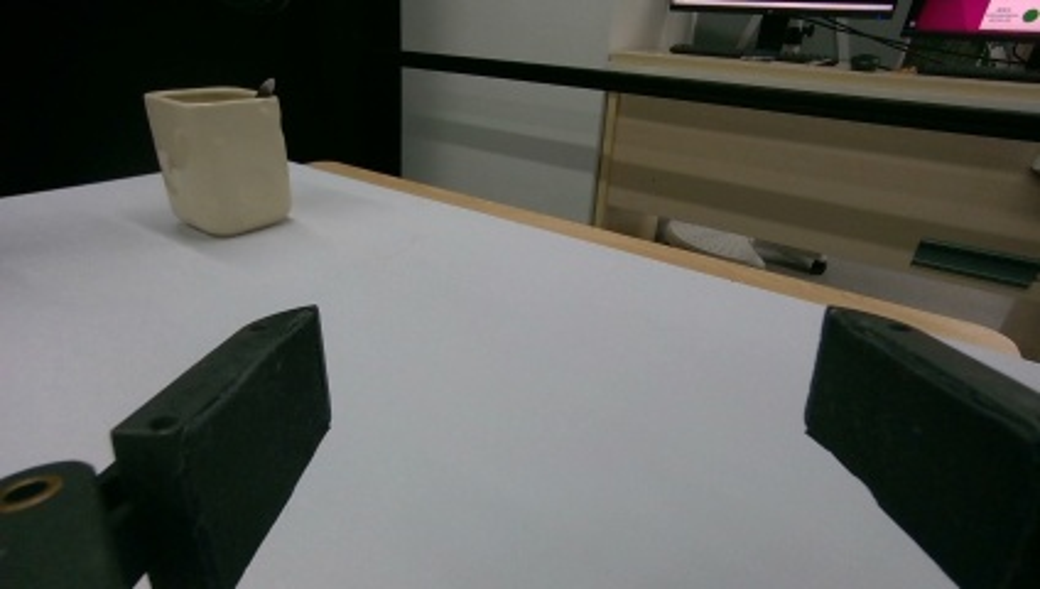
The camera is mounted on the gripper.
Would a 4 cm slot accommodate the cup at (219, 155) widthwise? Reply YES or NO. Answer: NO.
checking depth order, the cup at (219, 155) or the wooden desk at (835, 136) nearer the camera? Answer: The cup.
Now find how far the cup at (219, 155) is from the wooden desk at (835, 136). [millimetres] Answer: About 1258 mm.
